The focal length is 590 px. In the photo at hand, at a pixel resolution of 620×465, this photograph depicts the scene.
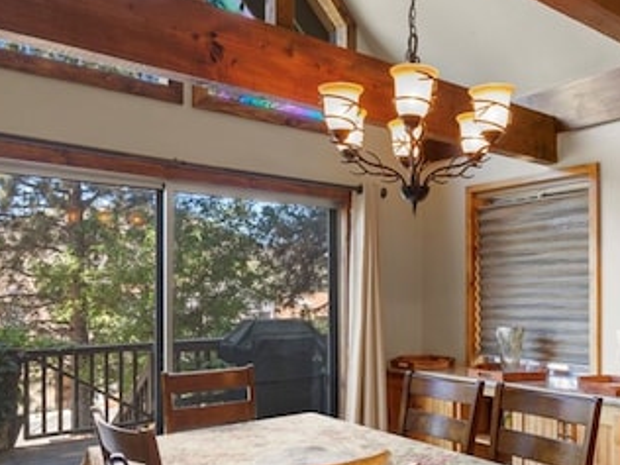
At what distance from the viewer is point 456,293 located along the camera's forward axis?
4294 millimetres

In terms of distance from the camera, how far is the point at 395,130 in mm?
2290

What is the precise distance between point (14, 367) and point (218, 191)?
4.75ft

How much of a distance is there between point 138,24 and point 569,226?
8.86ft

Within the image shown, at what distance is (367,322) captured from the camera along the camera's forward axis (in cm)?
398

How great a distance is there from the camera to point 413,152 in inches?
83.7

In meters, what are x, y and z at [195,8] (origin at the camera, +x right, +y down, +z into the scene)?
(-0.41, -0.82, 2.34)

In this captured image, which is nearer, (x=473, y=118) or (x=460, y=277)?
(x=473, y=118)

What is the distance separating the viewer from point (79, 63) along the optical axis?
3264 millimetres

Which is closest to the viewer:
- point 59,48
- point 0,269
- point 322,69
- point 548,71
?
point 59,48

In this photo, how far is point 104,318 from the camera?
132 inches

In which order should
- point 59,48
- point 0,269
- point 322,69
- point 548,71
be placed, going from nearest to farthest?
point 59,48 → point 322,69 → point 0,269 → point 548,71

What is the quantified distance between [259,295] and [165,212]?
80 centimetres

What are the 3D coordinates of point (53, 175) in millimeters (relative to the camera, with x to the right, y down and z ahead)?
(-1271, -269, 3198)

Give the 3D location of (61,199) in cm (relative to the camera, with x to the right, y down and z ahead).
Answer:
(-126, -16, 326)

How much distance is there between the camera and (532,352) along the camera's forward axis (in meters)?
3.70

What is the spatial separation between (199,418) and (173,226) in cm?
119

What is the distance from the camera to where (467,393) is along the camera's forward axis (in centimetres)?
242

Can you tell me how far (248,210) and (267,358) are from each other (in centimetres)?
97

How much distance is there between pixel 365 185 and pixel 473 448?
2.23 metres

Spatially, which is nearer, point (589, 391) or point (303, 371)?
point (589, 391)

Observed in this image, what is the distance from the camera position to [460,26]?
395 cm

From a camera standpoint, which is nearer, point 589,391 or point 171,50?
point 171,50
